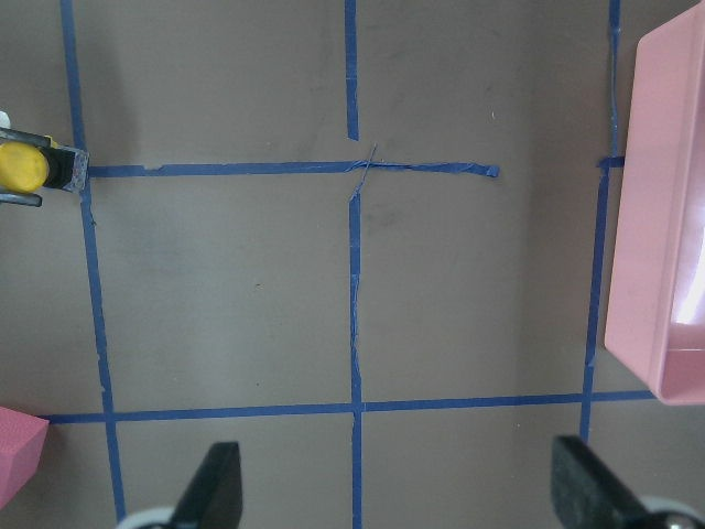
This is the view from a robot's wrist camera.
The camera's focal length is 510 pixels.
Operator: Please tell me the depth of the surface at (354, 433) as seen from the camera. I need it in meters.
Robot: It's roughly 0.516 m from the lens.
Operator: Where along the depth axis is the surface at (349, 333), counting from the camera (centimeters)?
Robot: Close to 49.6 cm.
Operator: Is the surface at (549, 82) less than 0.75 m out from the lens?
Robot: Yep
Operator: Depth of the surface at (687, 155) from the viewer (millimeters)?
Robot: Around 383 mm.
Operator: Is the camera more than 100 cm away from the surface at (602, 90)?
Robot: Nope
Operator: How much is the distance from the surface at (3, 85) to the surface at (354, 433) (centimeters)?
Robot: Around 45.1 cm.
